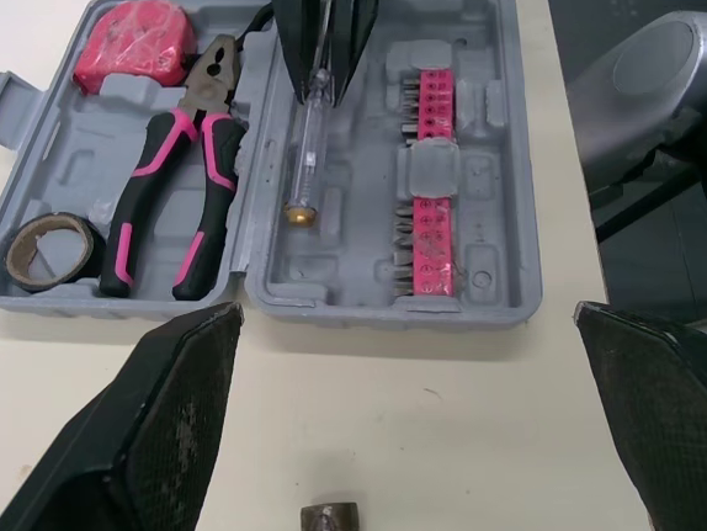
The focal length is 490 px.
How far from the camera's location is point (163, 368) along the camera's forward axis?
0.222 ft

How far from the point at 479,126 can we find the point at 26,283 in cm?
21.8

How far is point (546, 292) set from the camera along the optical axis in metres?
0.209

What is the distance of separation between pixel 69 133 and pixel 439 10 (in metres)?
0.210

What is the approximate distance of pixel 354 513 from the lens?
17.6cm

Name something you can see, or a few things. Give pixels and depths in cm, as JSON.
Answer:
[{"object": "pink-handled pliers", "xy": [221, 169], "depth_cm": 22.8}]

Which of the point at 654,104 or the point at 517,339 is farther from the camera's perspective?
the point at 654,104

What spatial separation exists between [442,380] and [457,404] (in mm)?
11

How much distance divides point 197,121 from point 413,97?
110mm

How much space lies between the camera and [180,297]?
0.664 feet

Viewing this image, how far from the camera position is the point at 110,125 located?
0.843 ft

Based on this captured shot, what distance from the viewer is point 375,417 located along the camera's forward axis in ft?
0.633

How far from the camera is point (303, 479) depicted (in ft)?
0.612

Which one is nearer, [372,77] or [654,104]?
[372,77]

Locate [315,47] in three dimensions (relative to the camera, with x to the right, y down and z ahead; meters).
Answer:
(-0.017, -0.099, 0.221)

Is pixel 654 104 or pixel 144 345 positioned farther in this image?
pixel 654 104

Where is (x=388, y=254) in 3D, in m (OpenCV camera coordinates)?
(0.015, -0.005, 0.214)

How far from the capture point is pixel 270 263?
20.4 cm
